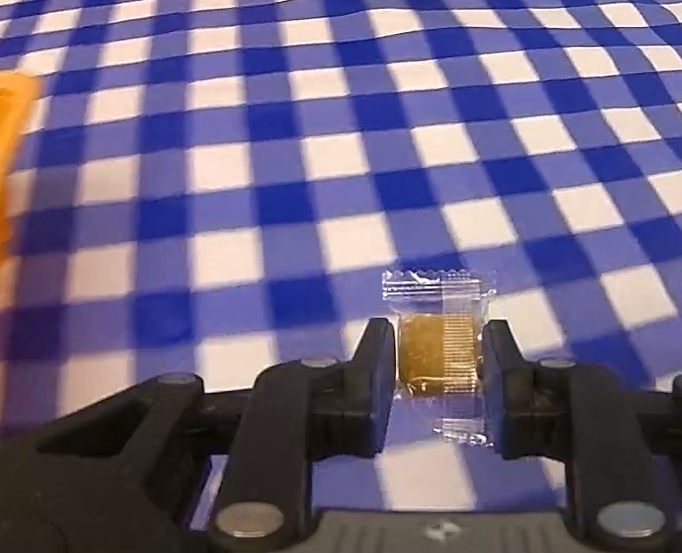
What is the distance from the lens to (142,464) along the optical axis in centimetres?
7.6

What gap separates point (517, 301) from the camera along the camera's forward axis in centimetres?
26.2

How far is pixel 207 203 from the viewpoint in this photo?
29.4cm

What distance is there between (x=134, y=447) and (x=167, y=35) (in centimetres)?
35.2

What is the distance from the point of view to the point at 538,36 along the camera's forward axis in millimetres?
379

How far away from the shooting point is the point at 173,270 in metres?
0.271

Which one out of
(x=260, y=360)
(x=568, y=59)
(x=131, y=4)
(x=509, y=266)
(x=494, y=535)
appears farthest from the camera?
(x=131, y=4)

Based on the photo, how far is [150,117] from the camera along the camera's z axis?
32.8 centimetres

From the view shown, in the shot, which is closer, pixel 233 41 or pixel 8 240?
pixel 8 240

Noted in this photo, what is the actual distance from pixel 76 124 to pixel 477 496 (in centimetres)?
26.8

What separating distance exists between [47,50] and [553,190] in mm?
317

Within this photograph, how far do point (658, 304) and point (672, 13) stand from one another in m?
0.277

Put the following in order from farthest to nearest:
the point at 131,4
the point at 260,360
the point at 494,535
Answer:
the point at 131,4, the point at 260,360, the point at 494,535

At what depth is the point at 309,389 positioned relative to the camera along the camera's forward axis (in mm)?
97

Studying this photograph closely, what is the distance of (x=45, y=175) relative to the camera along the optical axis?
302 mm

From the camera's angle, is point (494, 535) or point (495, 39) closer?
point (494, 535)

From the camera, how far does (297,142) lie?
31.8 centimetres

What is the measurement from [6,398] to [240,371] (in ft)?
0.316

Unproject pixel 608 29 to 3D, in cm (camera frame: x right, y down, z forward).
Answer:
(17.9, -16.6, 39.0)

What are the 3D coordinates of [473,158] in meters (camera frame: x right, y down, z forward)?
(0.066, -0.059, 0.315)

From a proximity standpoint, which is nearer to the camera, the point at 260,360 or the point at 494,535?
the point at 494,535

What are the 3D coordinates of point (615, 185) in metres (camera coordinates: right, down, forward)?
(0.136, -0.043, 0.302)

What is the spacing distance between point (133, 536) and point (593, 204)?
0.281 m
